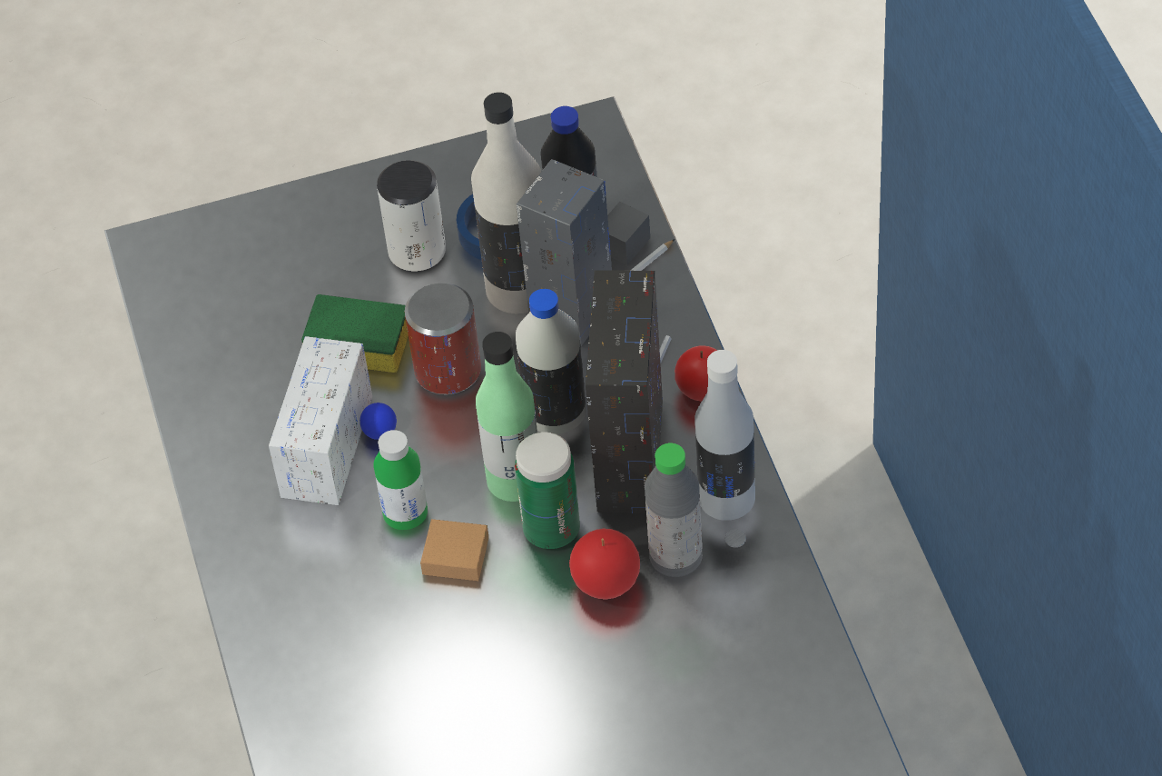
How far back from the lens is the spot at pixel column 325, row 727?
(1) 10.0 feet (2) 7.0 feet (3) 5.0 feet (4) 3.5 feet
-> 1
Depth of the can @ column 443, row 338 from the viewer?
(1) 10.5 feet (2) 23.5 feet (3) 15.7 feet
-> 1
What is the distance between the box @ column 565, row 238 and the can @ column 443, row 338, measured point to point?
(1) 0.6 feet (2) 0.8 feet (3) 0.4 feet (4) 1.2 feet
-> 1
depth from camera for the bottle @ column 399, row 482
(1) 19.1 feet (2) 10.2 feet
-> 2
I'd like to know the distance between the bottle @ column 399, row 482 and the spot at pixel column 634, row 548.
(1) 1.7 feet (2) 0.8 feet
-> 2
